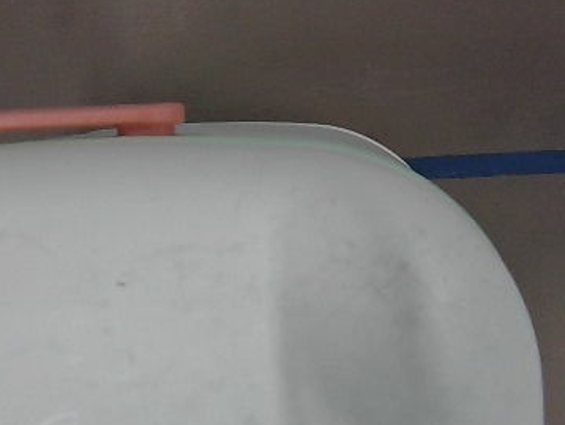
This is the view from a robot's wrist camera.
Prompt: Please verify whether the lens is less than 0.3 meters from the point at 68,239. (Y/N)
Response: Y.

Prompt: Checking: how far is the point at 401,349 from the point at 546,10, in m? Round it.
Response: 0.21 meters.

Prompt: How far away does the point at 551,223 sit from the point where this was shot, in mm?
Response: 315 millimeters.

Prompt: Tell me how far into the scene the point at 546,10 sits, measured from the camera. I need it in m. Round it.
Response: 0.30 meters.

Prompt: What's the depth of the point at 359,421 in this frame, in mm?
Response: 145 millimeters.

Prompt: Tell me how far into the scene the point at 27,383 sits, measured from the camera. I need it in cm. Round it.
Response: 15 centimeters.

